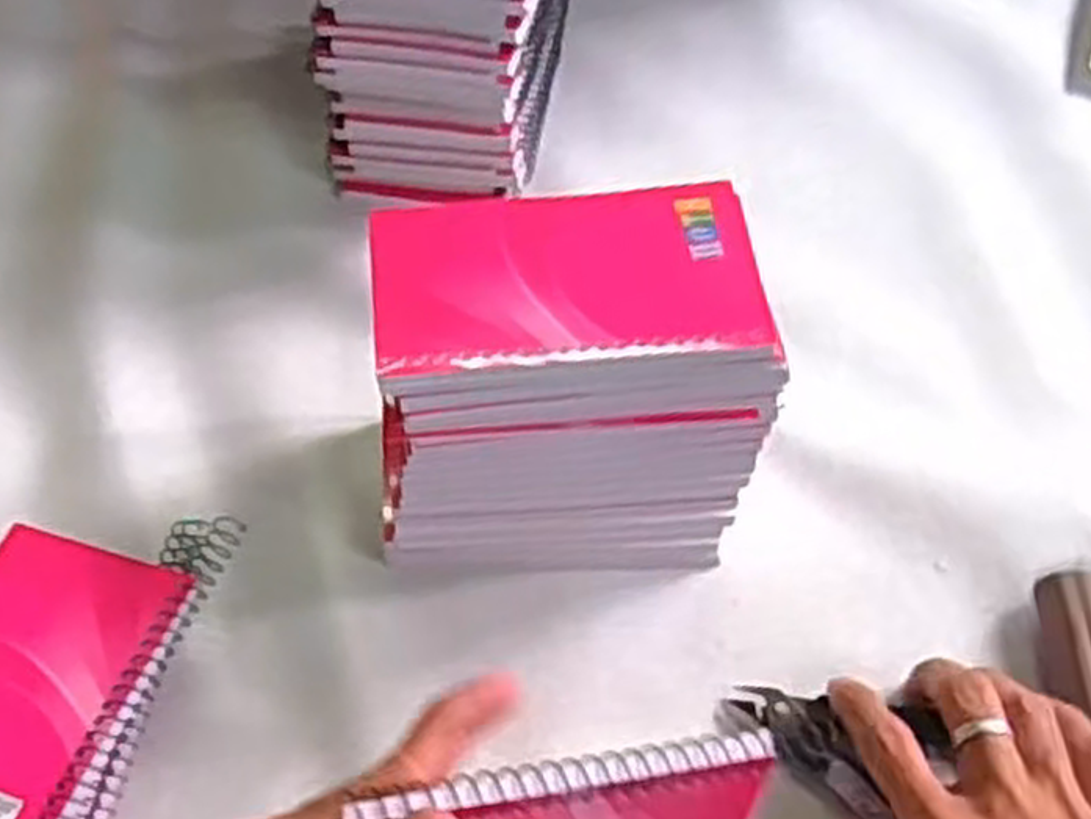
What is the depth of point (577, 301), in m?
0.419
